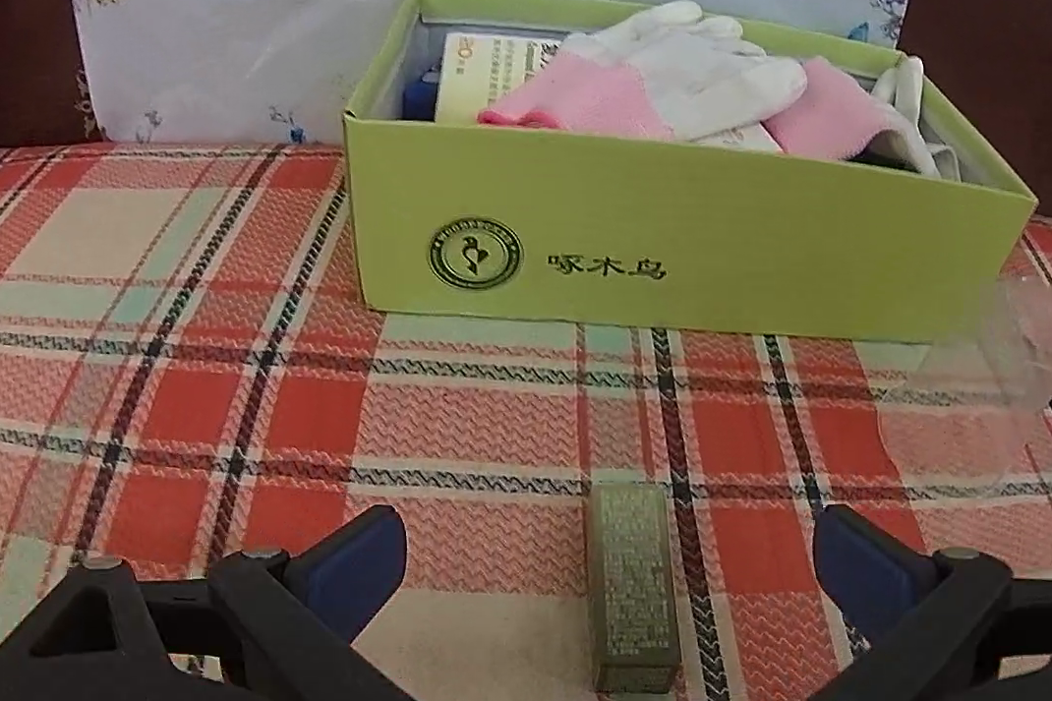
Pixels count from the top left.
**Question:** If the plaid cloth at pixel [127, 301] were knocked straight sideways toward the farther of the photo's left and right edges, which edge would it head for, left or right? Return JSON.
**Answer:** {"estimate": "right"}

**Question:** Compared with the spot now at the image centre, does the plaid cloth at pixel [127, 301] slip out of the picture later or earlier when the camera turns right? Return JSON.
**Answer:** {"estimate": "earlier"}

